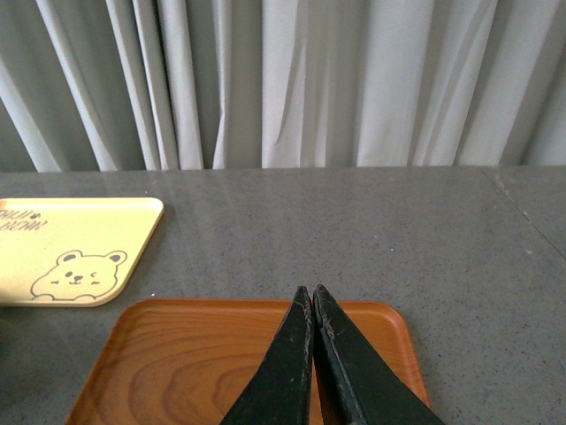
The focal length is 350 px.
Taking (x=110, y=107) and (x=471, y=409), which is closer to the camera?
(x=471, y=409)

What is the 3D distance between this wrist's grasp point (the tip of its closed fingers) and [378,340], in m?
0.298

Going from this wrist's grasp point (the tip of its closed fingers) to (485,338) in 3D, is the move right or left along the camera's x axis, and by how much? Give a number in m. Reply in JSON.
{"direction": "right", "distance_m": 0.203}

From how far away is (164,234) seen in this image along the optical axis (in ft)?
1.724

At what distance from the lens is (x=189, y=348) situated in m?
0.360

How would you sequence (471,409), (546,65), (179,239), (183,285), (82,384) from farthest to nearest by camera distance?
(546,65), (179,239), (183,285), (82,384), (471,409)

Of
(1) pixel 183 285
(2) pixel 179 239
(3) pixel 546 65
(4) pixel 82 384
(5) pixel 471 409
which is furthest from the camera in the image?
(3) pixel 546 65

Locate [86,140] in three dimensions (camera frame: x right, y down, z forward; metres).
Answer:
(-0.392, -0.152, 0.694)

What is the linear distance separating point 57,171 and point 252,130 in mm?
409

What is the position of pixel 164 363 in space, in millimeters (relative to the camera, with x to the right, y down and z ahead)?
(-117, 145, 347)

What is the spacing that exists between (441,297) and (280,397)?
1.327 feet

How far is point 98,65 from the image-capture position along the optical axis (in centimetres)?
61.1

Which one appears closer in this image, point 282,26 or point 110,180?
point 282,26

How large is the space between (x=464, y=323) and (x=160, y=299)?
0.341 meters

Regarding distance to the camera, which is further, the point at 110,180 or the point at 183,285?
the point at 110,180

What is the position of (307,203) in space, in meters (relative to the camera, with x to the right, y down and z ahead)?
(0.040, -0.023, 0.593)

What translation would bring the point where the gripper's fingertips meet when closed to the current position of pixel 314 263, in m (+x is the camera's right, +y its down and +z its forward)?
(0.033, 0.039, 0.367)

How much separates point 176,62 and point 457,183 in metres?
0.532

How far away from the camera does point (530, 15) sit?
0.517 metres

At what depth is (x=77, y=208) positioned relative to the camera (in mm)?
589

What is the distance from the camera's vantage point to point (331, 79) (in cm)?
58.7

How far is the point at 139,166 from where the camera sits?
0.723m

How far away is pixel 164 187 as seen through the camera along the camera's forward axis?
0.644 metres

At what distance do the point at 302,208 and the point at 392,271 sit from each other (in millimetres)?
187

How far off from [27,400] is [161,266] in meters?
0.192

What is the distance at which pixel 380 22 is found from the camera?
52.9 cm

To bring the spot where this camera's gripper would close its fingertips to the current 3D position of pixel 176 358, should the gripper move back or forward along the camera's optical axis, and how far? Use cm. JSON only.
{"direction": "forward", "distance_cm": 25.1}
